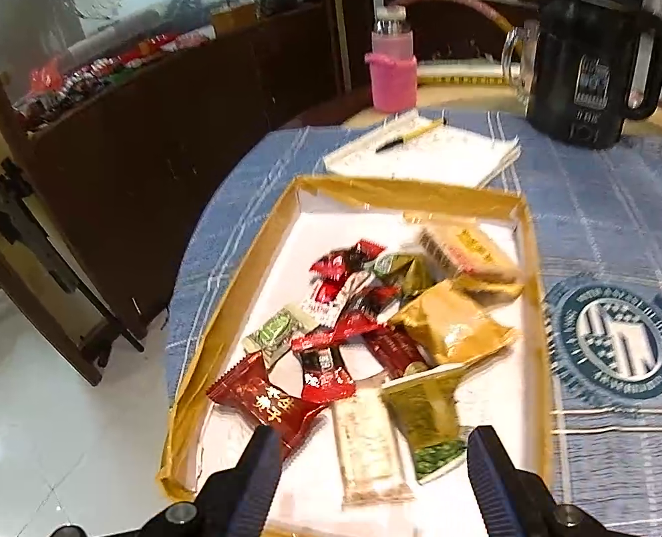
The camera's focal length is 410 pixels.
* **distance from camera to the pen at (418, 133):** 20.4 in
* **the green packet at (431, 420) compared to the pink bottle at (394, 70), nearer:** The green packet
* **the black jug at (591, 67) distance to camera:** 16.2 in
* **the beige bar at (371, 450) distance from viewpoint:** 9.0 in
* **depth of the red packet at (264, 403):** 9.6 in
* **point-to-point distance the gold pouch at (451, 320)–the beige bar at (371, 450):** 4.0 in
